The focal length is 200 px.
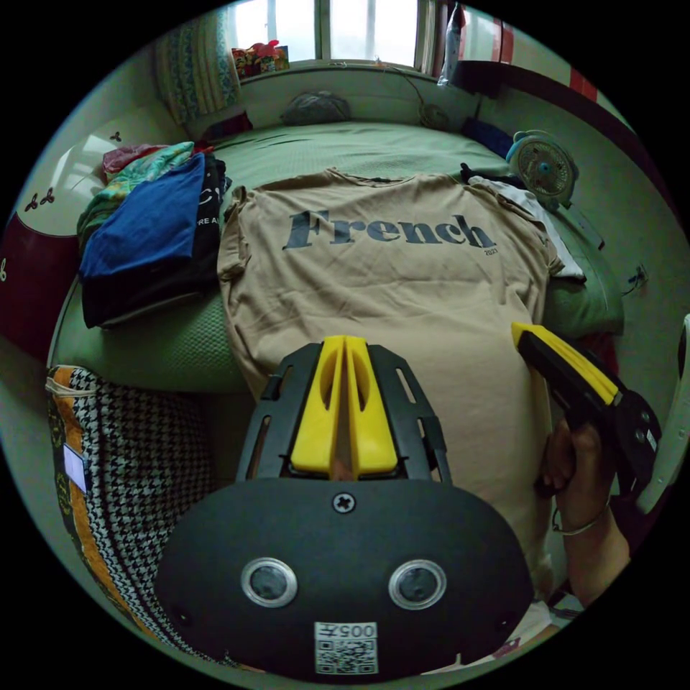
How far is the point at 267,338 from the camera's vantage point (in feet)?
1.089

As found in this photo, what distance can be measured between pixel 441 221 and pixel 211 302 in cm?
58.1

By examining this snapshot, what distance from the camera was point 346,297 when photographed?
13.72 inches

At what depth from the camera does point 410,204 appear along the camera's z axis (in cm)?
44.9

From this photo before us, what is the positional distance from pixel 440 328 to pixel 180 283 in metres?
0.493

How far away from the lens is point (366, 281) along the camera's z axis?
35.8 centimetres

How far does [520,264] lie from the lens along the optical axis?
0.364 m

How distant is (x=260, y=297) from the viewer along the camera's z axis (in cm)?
35.8

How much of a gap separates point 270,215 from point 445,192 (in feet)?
1.728

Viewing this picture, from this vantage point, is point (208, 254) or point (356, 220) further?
point (356, 220)

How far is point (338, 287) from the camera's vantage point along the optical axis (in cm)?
35.5

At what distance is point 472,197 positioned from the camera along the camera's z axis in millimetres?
469

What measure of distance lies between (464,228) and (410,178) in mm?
250

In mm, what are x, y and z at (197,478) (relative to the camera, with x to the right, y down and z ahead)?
(-642, 548, 612)

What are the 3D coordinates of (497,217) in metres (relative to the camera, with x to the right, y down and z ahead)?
(0.442, -0.391, 0.419)

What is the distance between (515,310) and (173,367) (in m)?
0.738

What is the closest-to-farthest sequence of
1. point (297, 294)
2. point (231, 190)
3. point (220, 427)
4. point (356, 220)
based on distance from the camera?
point (297, 294)
point (356, 220)
point (231, 190)
point (220, 427)

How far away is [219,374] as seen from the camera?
1.180 ft

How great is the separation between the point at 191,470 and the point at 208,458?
5.26 inches

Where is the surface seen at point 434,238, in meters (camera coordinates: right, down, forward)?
(0.202, -0.259, 0.402)

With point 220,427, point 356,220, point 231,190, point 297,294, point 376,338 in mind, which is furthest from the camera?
point 220,427

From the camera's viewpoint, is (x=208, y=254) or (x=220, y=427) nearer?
(x=208, y=254)

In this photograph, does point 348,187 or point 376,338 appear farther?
point 348,187
